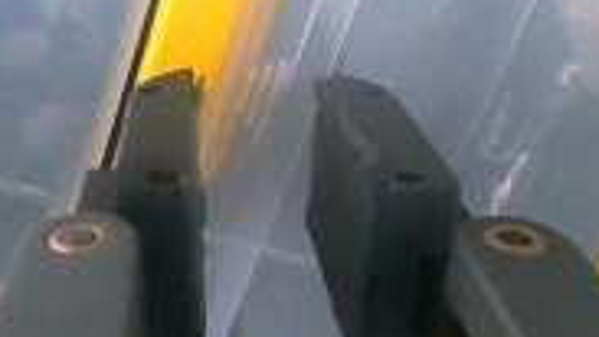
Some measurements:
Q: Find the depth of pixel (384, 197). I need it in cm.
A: 9 cm
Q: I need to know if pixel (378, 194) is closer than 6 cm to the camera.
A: no
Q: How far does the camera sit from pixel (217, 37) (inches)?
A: 4 in
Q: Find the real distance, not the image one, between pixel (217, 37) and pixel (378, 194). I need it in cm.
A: 3 cm
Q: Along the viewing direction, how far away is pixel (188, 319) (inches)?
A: 3 in
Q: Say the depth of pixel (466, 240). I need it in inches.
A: 3 in
